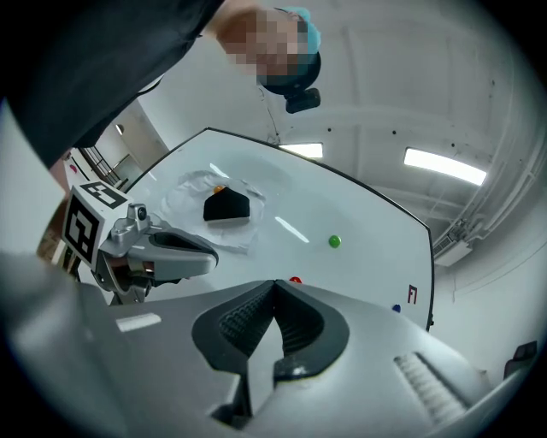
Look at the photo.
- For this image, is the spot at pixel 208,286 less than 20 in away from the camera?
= Yep
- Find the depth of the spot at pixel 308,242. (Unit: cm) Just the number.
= 30.2
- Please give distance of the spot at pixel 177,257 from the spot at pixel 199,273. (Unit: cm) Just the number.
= 3.4
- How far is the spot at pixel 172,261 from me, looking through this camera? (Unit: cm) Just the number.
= 10.6
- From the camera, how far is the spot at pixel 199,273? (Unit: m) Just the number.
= 0.133
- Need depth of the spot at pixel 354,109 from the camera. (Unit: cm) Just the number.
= 143.3
